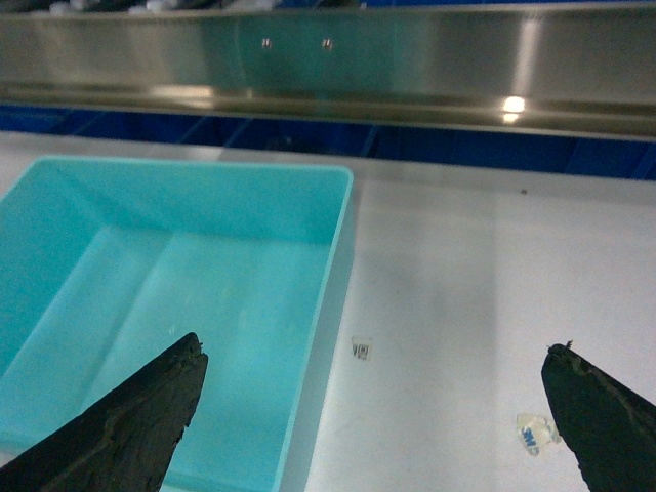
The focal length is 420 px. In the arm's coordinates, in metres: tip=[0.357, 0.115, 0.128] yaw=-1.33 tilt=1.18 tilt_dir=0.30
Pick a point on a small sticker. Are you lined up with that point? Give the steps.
Small sticker: at (361, 350)
Going straight down, the gripper lands at: (398, 491)
Error right in the picture ≈ -0.024 m
Error up in the picture ≈ 0.105 m
Picture right, in the arm's axes = (cos(yaw), sin(yaw)) = (cos(-1.33), sin(-1.33)) = (0.238, -0.971)
Picture up, in the arm's axes = (-sin(yaw), cos(yaw)) = (0.971, 0.238)
Move = error right × picture right + error up × picture up = -0.024 × (0.238, -0.971) + 0.105 × (0.971, 0.238) = (0.096, 0.048) m
Target = tip + move = (0.357, 0.115) + (0.096, 0.048) = (0.453, 0.163) m
Distance to move = √(0.096² + 0.048²) = 0.107 m
Lined up (within 0.02 m)? 0.107 ≥ 0.02, so no
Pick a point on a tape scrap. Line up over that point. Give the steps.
Tape scrap: at (533, 436)
Going straight down, the gripper lands at: (398, 491)
Error right in the picture ≈ 0.099 m
Error up in the picture ≈ 0.035 m
Picture right, in the arm's axes = (cos(yaw), sin(yaw)) = (cos(-1.33), sin(-1.33)) = (0.238, -0.971)
Picture up, in the arm's axes = (-sin(yaw), cos(yaw)) = (0.971, 0.238)
Move = error right × picture right + error up × picture up = 0.099 × (0.238, -0.971) + 0.035 × (0.971, 0.238) = (0.058, -0.088) m
Target = tip + move = (0.357, 0.115) + (0.058, -0.088) = (0.415, 0.027) m
Distance to move = √(0.058² + (-0.088)²) = 0.105 m
Lined up already (within 0.02 m)? 0.105 ≥ 0.02, so no
